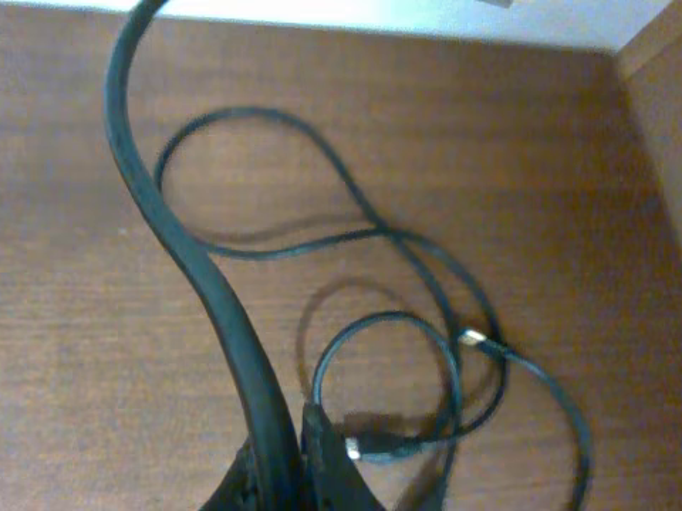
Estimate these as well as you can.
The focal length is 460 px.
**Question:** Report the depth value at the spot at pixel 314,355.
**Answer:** 290 mm.

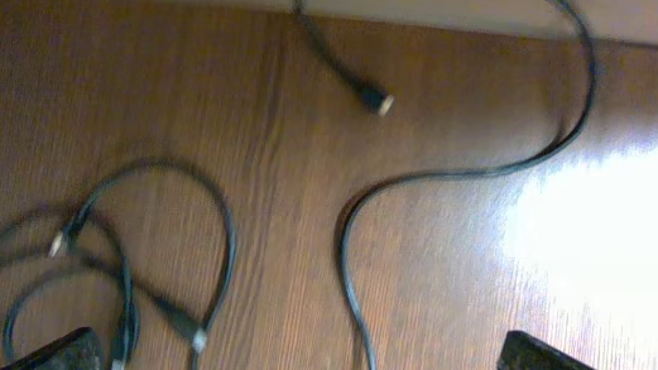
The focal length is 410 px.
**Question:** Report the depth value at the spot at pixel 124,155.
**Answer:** 319 mm.

